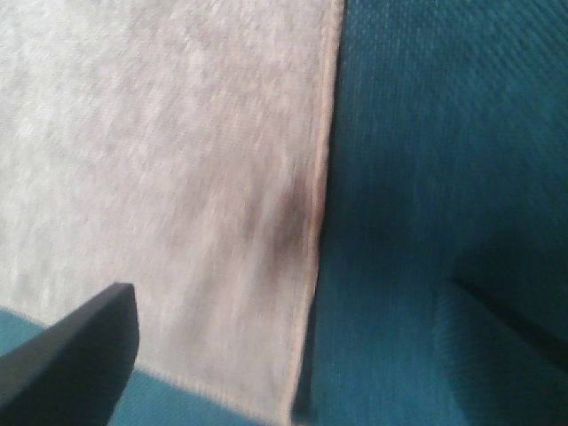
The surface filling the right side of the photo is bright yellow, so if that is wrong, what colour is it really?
Teal
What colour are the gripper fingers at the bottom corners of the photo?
The gripper fingers are black.
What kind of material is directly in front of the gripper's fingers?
Fabric
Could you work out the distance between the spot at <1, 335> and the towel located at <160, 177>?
around 6.2 in
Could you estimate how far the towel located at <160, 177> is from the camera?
around 6.4 in
